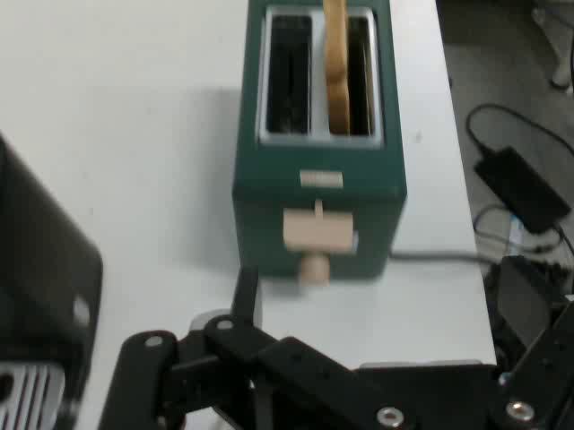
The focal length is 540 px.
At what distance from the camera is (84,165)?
0.60m

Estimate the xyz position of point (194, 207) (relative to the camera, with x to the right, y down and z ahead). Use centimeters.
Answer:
(-10.0, -0.7, 57.9)

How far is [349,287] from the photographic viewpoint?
52.3 cm

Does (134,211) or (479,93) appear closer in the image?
(134,211)

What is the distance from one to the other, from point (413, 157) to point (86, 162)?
1.192ft

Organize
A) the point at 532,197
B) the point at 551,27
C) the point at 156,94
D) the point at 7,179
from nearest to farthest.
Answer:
the point at 7,179 < the point at 156,94 < the point at 532,197 < the point at 551,27

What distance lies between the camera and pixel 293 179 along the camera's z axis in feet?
1.29

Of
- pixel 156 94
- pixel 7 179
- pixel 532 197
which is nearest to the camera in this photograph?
pixel 7 179

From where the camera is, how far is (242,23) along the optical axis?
2.381ft

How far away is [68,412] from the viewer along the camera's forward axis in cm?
44.9

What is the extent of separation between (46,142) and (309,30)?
33.7 cm

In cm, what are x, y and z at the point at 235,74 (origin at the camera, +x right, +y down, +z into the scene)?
(-6.5, -17.4, 67.7)

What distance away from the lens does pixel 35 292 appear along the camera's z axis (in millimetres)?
387

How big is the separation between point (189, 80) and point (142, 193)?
0.560 ft

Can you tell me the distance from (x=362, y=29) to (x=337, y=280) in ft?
0.76

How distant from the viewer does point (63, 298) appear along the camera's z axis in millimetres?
431

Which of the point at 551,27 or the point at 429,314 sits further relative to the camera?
the point at 551,27

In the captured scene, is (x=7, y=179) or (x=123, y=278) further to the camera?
(x=123, y=278)

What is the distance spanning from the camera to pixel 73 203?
22.78 inches

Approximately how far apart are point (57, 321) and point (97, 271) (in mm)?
97

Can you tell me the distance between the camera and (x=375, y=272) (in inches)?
19.81

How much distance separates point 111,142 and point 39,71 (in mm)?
153

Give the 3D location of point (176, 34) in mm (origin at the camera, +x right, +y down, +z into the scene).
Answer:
(-145, -235, 712)
